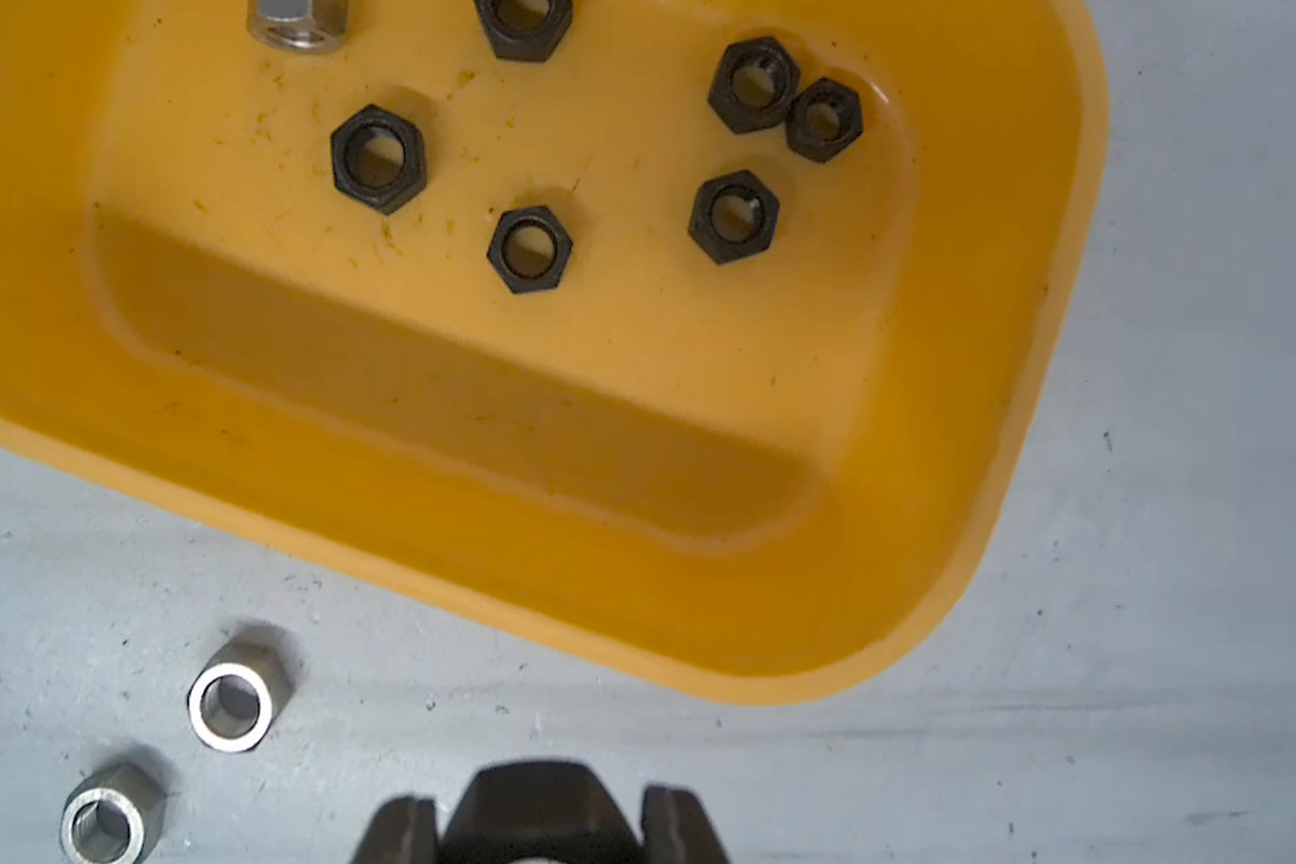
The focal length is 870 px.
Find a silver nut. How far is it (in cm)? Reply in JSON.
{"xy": [299, 8], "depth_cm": 22.0}
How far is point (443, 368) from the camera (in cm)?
24.2
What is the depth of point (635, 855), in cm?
8.7
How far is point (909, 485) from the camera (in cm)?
20.3
